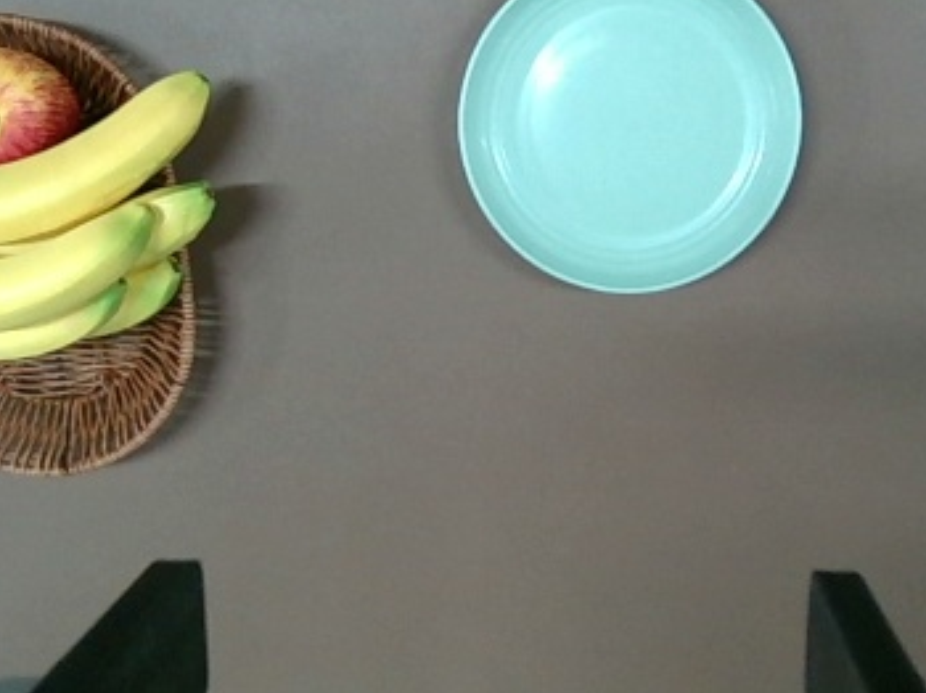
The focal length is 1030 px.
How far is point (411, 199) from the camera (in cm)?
63.1
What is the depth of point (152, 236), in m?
0.57
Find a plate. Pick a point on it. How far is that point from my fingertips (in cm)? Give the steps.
Where the fingertips would meet: at (507, 629), depth ≈ 16.4 cm
Plate: at (631, 125), depth ≈ 61.5 cm
Ahead = object depth − fingertip depth = 61.5 − 16.4 = 45.1 cm
Right of the fingertips ≈ 4.6 cm
Down from the fingertips ≈ -13.2 cm
Straight-line distance = √(ahead² + right² + down²) = √(45.1² + 4.6² + (-13.2)²) = 47.2 cm
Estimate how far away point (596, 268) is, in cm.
61.7
